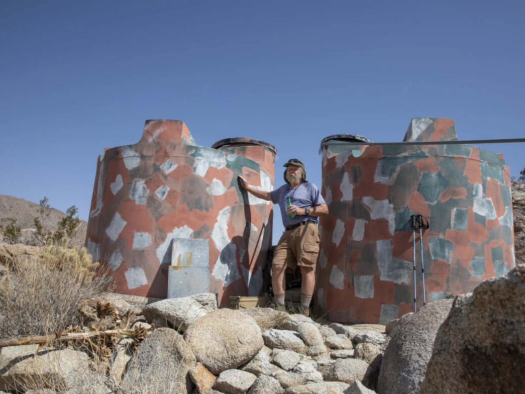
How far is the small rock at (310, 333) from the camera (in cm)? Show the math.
Opposite edges: (298, 333), (321, 334)
True size ~ 21.7 cm
Size in pixels = sqrt((321 - 298)**2 + (334 - 333)**2) = 23 px
Focal length ~ 500 px
Distance = focal length * true size / size in pixels = 500 * 21.7 / 23 = 471.7 cm
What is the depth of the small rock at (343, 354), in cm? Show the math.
Opposite edges: (329, 354), (353, 353)
True size ~ 22.0 cm
Size in pixels = sqrt((353 - 329)**2 + (354 - 353)**2) = 24 px
Distance = focal length * true size / size in pixels = 500 * 22.0 / 24 = 458.3 cm
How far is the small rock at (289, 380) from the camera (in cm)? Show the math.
Opposite edges: (272, 376), (306, 381)
True size ~ 26.4 cm
Size in pixels = sqrt((306 - 272)**2 + (381 - 376)**2) = 34 px
Distance = focal length * true size / size in pixels = 500 * 26.4 / 34 = 388.2 cm
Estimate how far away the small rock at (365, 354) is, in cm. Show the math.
Opposite edges: (353, 353), (381, 353)
True size ~ 24.9 cm
Size in pixels = 381 - 353 = 28 px
Distance = focal length * true size / size in pixels = 500 * 24.9 / 28 = 444.6 cm
